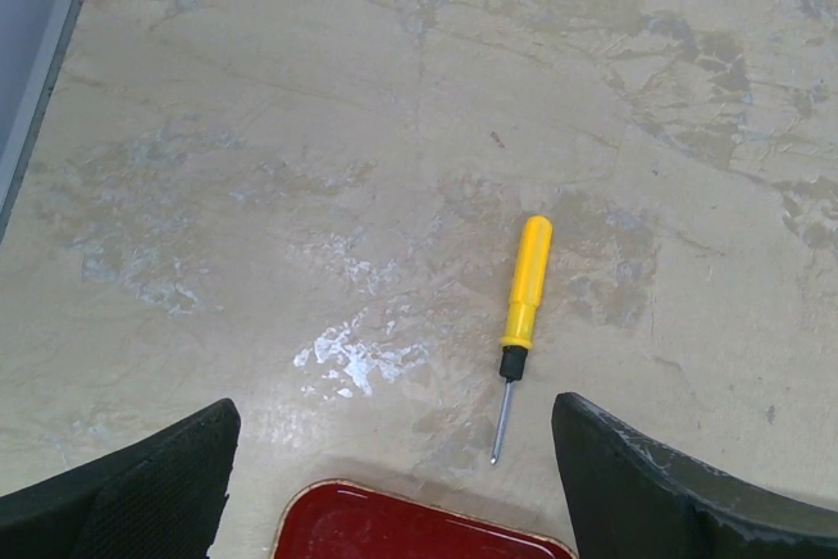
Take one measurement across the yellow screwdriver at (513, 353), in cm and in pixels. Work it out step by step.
Physical size ~ 14.7 cm
Edge pixels: (493, 463), (540, 216)
Apparent size = sqrt((540 - 493)**2 + (463 - 216)**2) = 251 px
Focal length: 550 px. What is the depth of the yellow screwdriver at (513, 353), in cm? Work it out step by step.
Depth = focal length * physical size / apparent size = 550 * 14.7 / 251 = 32.2 cm
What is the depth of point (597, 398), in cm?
32.7
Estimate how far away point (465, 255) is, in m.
0.339
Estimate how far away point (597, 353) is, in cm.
33.2
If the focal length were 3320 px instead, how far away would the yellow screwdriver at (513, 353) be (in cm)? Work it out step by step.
Depth = focal length * physical size / apparent size = 3320 * 14.7 / 251 = 194.4 cm
